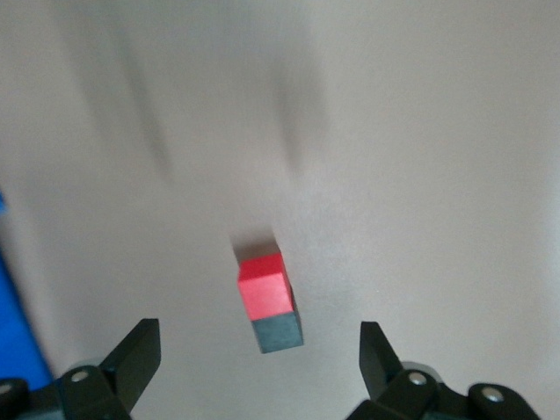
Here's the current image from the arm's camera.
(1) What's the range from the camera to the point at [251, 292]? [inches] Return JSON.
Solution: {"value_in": 9.8}
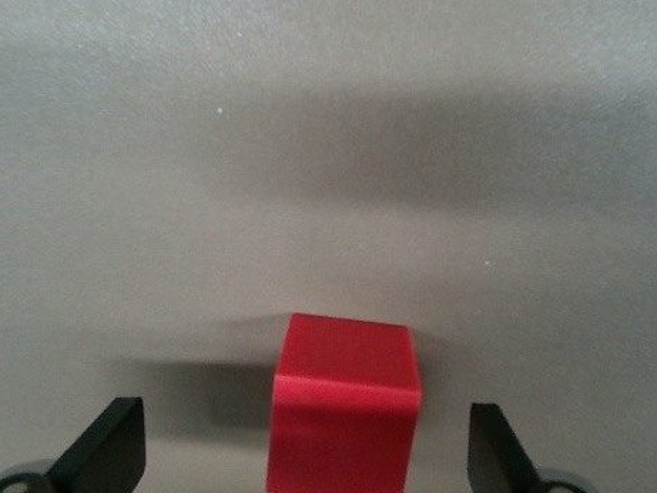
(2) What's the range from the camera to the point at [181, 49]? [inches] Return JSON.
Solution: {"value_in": 5.4}
